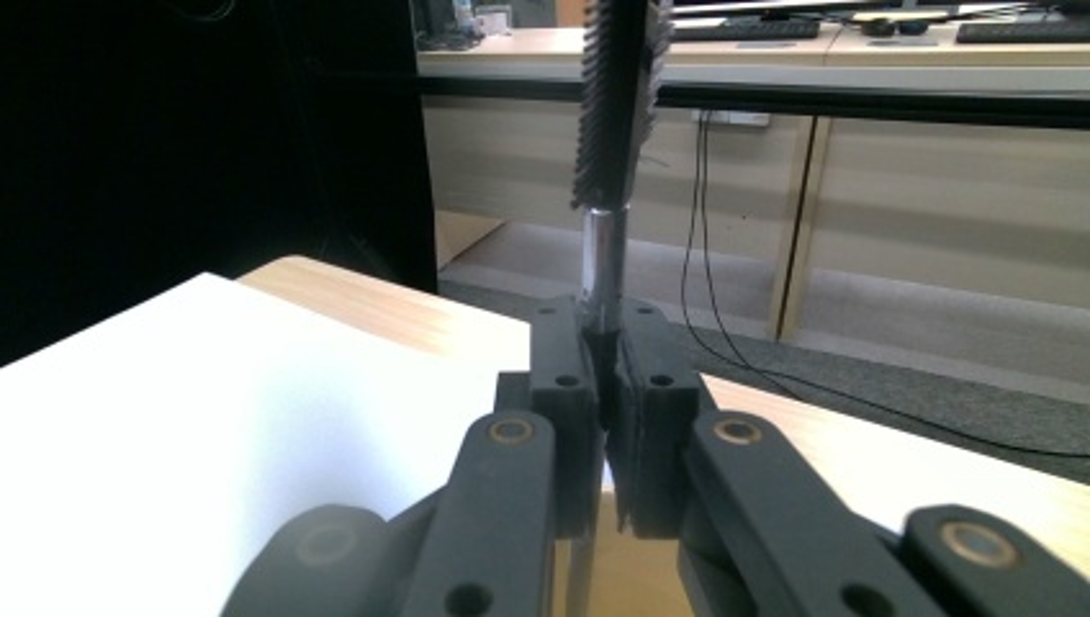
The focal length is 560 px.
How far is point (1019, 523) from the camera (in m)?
0.31
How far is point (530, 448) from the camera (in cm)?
6.6
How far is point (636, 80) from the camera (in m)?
0.08
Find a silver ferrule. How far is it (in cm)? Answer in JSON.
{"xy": [602, 222], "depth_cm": 8.6}
